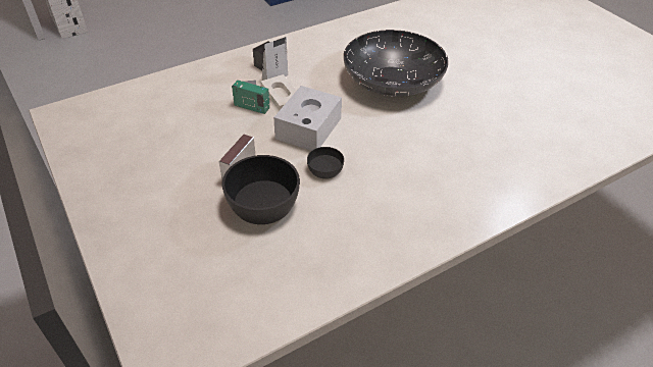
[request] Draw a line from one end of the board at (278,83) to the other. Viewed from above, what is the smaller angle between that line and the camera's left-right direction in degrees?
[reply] 62 deg
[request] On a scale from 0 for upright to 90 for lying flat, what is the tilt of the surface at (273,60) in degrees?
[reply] 0 deg
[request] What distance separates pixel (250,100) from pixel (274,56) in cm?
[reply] 13cm
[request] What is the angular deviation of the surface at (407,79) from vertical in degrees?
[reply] 90 deg
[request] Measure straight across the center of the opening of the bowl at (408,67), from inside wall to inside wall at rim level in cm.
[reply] 23cm
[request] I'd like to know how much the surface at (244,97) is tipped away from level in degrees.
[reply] 90 deg
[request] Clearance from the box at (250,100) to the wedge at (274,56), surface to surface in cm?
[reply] 8cm
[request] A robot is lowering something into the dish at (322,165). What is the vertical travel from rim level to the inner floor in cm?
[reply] 2cm
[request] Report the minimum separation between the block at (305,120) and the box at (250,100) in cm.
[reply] 6cm
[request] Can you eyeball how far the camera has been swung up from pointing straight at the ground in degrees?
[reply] 44 deg
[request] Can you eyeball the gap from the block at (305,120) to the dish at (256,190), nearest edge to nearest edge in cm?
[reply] 10cm
